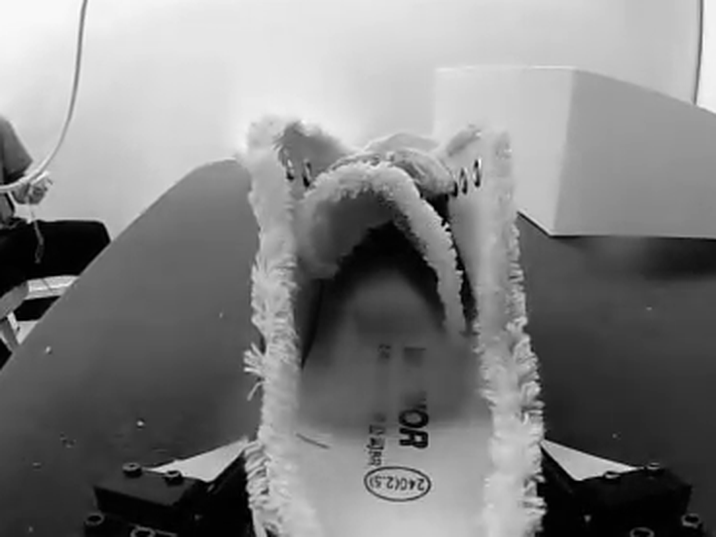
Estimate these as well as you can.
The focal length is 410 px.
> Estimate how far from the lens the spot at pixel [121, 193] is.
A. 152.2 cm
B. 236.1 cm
A.
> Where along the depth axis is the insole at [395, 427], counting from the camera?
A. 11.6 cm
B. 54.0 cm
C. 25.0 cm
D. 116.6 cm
A.
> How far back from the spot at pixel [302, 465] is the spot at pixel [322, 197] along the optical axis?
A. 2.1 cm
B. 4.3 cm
A.
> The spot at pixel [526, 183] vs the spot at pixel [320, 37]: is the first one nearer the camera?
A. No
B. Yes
B.
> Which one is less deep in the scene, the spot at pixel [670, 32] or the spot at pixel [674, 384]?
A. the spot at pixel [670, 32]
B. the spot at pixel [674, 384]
B.
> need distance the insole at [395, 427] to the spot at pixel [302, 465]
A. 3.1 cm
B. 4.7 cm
A.
